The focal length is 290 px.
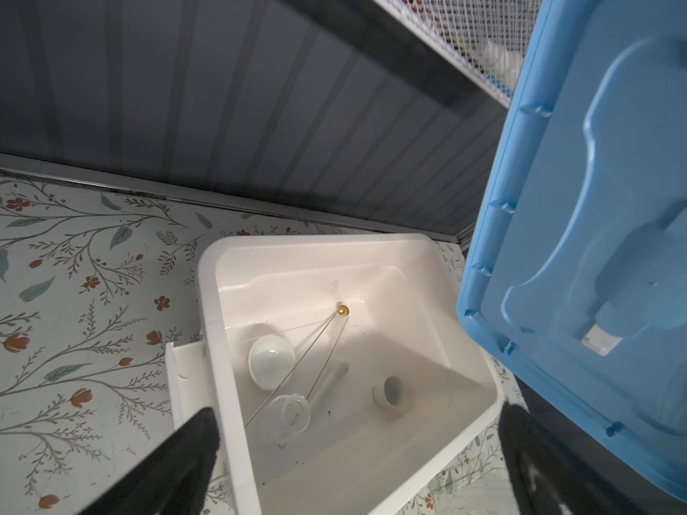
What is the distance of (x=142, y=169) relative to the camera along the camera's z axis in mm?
431

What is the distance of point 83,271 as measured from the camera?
1.115 feet

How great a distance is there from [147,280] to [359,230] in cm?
38.1

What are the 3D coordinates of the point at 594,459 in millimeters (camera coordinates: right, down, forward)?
(541, 406, 588)

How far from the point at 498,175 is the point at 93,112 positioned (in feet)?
1.443

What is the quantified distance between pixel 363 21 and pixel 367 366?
441 mm

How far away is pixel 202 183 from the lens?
1.567 ft

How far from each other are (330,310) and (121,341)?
267mm

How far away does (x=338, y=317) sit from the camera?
483 millimetres

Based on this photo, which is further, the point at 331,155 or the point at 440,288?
the point at 331,155

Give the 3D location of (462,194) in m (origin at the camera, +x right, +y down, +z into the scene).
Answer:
(0.286, -0.141, 0.673)

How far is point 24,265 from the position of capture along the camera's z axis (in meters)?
0.317

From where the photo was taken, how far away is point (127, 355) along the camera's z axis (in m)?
0.325

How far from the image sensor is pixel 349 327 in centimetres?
48.7

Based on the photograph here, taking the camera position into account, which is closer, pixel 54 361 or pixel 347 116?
pixel 54 361

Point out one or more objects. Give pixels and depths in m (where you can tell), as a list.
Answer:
- beaker (290, 412)
- pestle (330, 383): 0.429 m

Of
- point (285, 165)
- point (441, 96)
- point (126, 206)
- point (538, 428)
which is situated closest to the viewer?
point (538, 428)

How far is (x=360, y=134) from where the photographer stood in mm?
458
